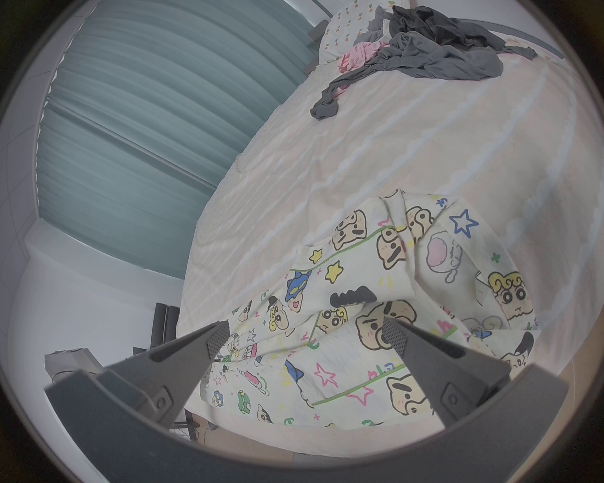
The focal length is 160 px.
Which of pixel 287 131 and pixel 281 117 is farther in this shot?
pixel 281 117

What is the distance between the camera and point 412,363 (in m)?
0.059

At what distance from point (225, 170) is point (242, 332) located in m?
1.514

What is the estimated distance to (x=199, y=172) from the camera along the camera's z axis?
130.1 cm

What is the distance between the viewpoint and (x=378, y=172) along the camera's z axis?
0.201m

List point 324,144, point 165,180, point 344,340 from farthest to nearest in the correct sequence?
point 165,180, point 324,144, point 344,340

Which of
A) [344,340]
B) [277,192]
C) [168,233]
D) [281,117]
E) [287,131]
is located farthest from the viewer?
[168,233]

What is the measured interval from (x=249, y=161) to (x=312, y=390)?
0.858m

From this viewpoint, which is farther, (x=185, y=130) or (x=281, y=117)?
(x=185, y=130)

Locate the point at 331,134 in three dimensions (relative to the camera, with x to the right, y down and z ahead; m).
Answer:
(0.065, -0.239, 0.316)

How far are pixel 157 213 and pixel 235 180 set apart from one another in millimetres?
1358

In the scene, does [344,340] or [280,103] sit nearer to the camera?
[344,340]

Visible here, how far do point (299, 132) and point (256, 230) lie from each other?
327 mm

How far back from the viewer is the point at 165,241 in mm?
1644

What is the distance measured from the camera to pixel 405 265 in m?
0.112

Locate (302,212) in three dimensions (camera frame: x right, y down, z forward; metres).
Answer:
(0.002, -0.052, 0.284)

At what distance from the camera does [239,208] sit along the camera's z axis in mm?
554

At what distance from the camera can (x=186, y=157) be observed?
45.68 inches

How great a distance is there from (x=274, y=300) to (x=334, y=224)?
146 mm

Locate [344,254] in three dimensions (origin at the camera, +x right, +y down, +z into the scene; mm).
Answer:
(42, 12, 156)

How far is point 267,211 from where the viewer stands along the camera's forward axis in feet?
1.242

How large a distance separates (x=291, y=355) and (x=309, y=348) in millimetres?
23

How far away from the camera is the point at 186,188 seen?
1348 mm
